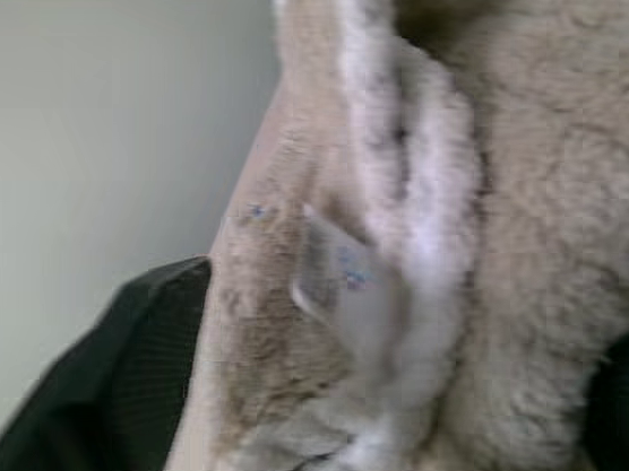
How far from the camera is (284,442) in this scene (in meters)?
0.088

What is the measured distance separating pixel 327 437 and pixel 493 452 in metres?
0.030

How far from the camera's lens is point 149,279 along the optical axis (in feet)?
0.270

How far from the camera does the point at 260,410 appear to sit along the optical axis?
89mm

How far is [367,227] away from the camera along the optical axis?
0.088m

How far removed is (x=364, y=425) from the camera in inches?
3.19

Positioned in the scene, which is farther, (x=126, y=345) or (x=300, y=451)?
(x=300, y=451)

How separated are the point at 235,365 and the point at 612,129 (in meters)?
0.083

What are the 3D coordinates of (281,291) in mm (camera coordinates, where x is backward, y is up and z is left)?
(-102, -13, 7)

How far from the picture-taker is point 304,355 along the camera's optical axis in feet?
0.297

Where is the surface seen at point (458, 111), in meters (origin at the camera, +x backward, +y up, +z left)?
(-0.071, 0.020, -0.023)

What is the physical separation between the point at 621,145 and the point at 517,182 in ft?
0.047

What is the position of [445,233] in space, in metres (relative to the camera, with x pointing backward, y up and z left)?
(-0.073, 0.000, -0.021)

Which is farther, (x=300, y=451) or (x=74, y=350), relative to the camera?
(x=300, y=451)

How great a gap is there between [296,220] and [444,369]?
49mm

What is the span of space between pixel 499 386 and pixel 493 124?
4.2 cm

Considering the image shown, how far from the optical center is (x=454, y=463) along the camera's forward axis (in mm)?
75

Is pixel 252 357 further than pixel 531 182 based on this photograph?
Yes

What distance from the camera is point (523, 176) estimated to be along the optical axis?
0.222 ft

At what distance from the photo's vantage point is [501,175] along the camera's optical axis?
7.0cm
